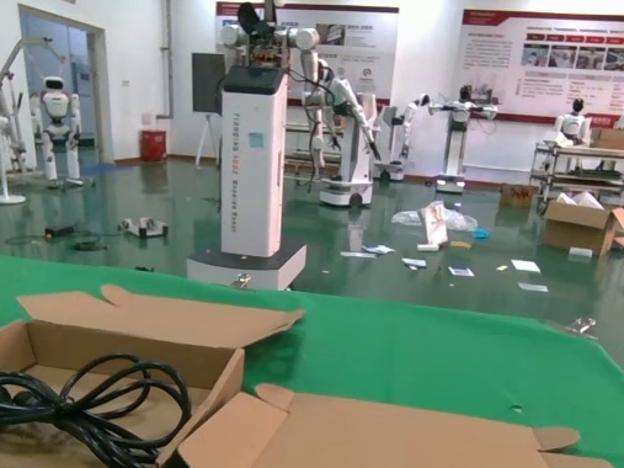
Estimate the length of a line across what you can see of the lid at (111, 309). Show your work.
Real size ~ 30.6 cm
Edge pixels: (18, 298), (280, 331)
Size in pixels = sqrt((280 - 18)**2 + (331 - 298)**2) = 264 px
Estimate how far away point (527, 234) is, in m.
4.825
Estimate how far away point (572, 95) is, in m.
5.834
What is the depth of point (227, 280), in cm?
248.4
